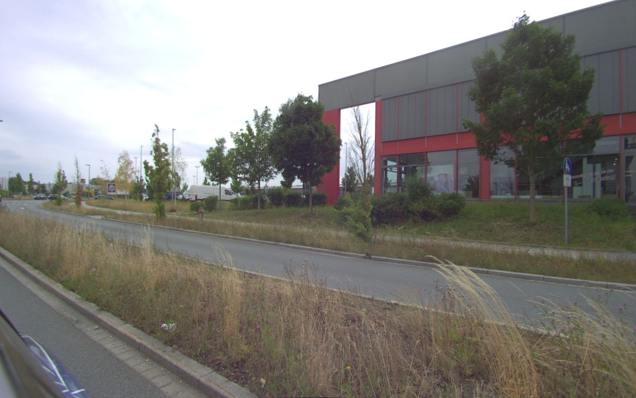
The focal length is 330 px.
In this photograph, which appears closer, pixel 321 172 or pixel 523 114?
pixel 523 114

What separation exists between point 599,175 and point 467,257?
52.4 feet

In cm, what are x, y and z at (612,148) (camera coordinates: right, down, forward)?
(1672, -267, 1841)

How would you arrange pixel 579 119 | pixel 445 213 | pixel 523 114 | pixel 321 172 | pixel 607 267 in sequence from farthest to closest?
pixel 321 172, pixel 445 213, pixel 523 114, pixel 579 119, pixel 607 267

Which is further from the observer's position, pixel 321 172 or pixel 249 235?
pixel 321 172

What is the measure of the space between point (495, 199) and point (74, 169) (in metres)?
37.1

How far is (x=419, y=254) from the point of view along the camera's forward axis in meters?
9.43

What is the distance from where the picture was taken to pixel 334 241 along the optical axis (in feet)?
36.5

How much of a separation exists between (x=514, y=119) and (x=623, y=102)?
8.80 meters

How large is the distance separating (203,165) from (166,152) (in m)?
6.99

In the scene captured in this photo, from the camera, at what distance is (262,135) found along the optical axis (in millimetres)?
25999

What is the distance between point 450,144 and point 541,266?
55.3 ft

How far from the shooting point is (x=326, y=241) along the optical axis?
11.7 meters

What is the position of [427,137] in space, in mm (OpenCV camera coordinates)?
(8426, -4316, 24371)

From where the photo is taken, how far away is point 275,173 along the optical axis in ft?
87.9

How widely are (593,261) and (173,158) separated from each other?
34.7m

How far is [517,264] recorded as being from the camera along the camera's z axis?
857 cm

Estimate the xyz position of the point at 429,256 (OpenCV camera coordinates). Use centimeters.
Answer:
(313, 153, 892)

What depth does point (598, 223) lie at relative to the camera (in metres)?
13.7

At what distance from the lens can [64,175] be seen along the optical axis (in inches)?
1614

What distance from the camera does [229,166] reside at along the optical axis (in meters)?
25.4

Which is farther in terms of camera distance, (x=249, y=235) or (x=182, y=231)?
(x=182, y=231)

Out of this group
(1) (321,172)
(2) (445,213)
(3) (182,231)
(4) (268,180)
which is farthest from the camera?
(4) (268,180)
